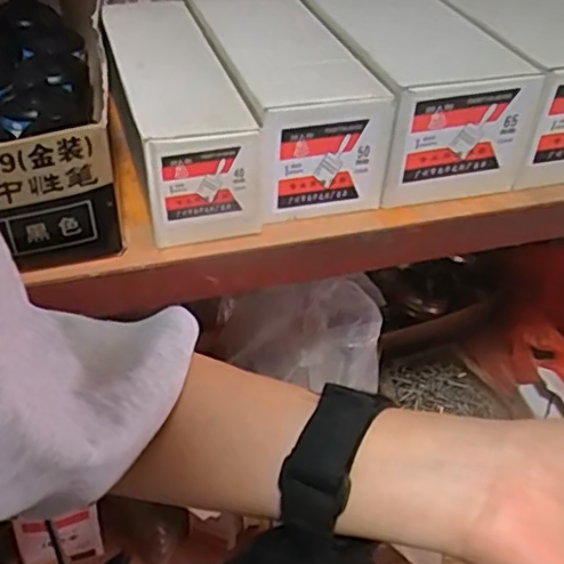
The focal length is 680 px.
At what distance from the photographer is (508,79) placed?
38.6 centimetres

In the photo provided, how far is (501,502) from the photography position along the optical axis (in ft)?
0.77

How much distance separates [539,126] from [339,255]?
152mm

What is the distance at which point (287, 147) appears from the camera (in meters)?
0.37

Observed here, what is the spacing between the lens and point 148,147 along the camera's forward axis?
33.7cm

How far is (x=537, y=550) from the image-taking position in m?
0.22

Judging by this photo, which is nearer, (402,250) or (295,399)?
(295,399)

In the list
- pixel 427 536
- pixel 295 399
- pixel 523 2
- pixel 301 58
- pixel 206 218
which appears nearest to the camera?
pixel 427 536

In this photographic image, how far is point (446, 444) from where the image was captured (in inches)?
9.84

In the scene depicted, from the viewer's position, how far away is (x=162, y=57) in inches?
16.38

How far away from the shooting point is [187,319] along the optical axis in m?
0.31

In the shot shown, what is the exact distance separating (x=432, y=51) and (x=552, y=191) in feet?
0.44

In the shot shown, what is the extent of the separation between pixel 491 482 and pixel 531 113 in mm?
255

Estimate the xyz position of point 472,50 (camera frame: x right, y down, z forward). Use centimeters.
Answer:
(13.3, -16.2, 46.6)

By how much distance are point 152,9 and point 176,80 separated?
117mm

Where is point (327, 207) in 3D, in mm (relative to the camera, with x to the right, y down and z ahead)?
(27, -46, 409)

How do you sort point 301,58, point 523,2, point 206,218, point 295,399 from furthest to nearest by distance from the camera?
point 523,2, point 301,58, point 206,218, point 295,399

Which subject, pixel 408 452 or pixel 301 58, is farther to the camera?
pixel 301 58

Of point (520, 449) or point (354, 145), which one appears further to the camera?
point (354, 145)

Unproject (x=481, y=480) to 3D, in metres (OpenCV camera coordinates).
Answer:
(0.069, 0.069, 0.239)

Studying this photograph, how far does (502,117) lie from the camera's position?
15.86 inches

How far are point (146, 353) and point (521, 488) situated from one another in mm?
149

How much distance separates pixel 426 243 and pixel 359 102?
9.5cm
